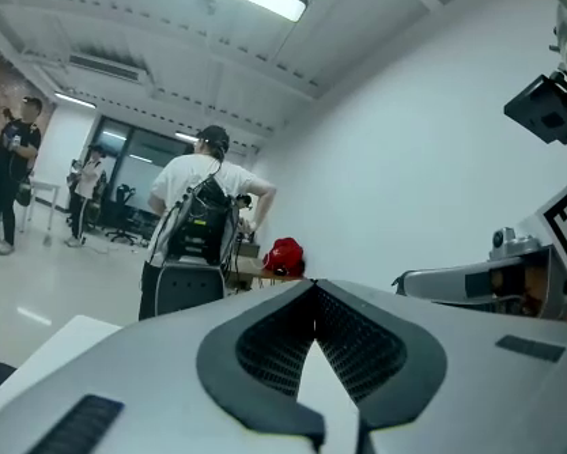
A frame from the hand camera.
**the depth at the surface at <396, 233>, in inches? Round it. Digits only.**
41

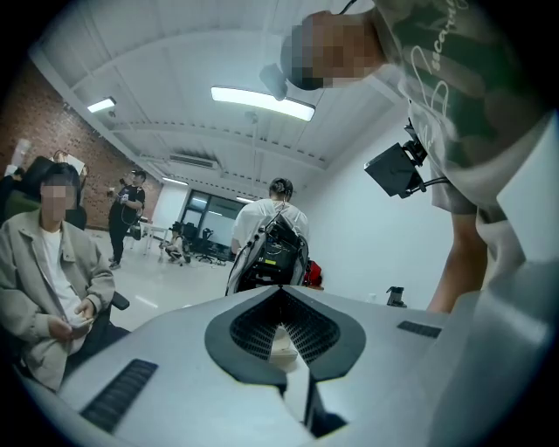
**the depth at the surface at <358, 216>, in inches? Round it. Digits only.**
49

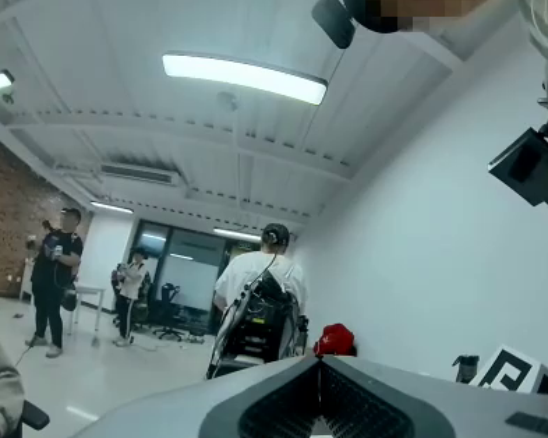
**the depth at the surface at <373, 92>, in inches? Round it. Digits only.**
63

